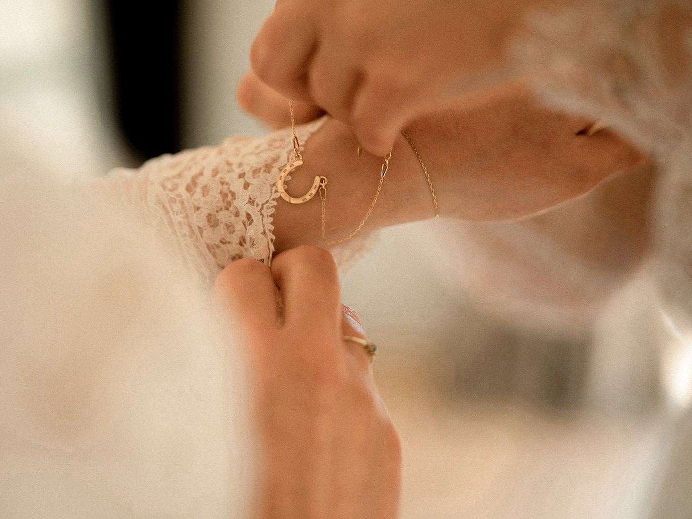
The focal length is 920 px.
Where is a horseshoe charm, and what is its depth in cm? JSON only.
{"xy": [303, 197], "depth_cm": 40.5}
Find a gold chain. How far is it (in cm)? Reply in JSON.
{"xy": [324, 190], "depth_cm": 40.7}
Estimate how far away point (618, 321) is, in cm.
50.5
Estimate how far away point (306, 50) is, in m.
0.345
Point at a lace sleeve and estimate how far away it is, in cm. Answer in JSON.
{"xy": [215, 199], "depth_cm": 40.6}
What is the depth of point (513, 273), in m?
0.540
